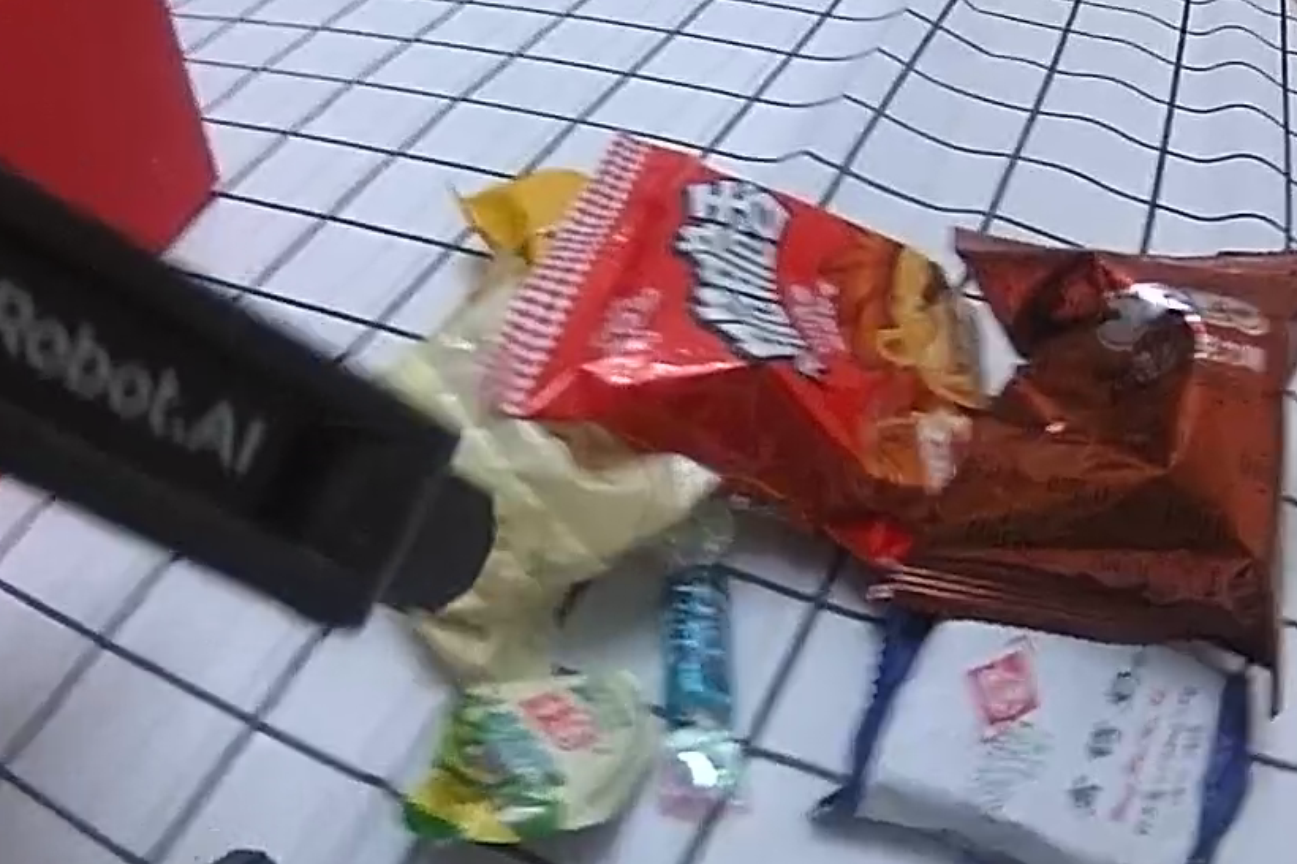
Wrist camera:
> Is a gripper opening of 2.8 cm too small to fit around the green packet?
Yes.
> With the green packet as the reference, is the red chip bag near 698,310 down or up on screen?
up
